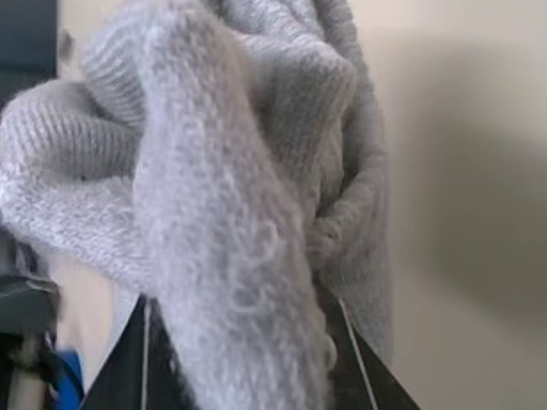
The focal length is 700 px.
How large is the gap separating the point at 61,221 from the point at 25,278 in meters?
0.174

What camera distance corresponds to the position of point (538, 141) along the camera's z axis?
0.440 feet

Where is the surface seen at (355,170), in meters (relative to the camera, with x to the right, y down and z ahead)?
(0.013, -0.006, 0.115)

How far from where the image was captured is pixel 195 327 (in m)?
0.061

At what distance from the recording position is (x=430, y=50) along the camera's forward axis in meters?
0.165

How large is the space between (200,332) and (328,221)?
1.69 inches

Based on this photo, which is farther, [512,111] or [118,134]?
[512,111]

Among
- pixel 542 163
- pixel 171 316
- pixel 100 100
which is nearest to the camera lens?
pixel 171 316

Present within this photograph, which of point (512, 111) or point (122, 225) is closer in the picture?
point (122, 225)

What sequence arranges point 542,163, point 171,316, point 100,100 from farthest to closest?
point 542,163
point 100,100
point 171,316

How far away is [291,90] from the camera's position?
85 millimetres

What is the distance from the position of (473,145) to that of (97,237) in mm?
95

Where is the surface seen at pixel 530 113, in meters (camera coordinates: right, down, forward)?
(0.047, -0.017, 0.136)

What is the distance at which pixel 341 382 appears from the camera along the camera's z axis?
6.8 cm

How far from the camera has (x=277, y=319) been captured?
0.200ft

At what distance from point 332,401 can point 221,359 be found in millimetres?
12

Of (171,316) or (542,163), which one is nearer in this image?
(171,316)

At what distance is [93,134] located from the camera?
85mm

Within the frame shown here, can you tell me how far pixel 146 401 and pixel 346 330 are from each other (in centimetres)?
2.3

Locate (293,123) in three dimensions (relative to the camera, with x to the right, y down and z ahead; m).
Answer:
(0.002, -0.010, 0.086)

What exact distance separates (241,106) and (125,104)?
25mm

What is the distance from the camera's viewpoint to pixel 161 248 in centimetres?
6.4

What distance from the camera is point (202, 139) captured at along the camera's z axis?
0.207ft
